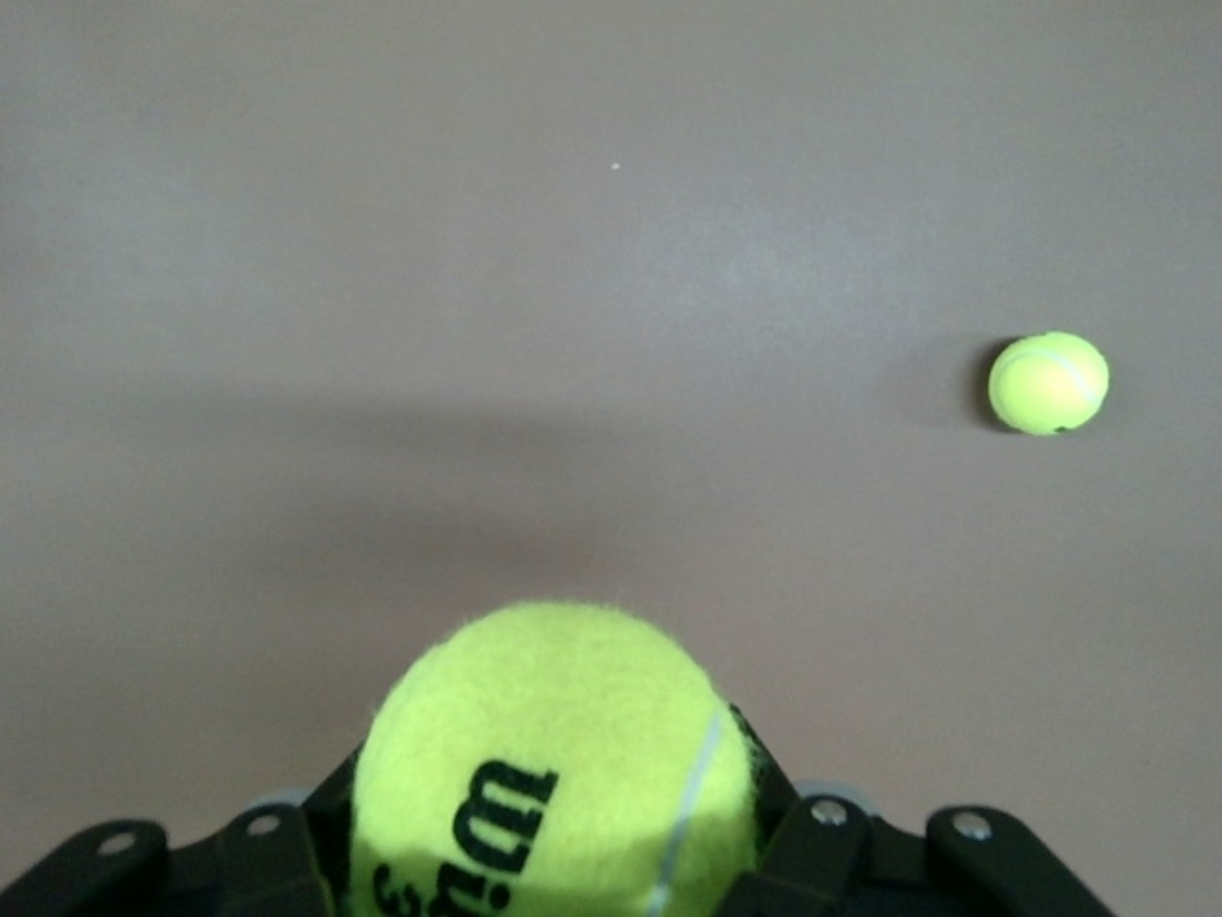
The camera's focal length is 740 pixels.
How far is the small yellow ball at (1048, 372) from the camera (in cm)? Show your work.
Physical size ≈ 6.6 cm
Opposite edges: (1048, 333), (1048, 434)
Size in pixels = 434 - 333 = 101 px
Distance = focal length × physical size / size in pixels = 740 × 6.6 / 101 = 48.4 cm
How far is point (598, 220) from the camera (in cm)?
49.8
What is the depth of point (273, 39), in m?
0.484
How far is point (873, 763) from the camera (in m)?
0.558
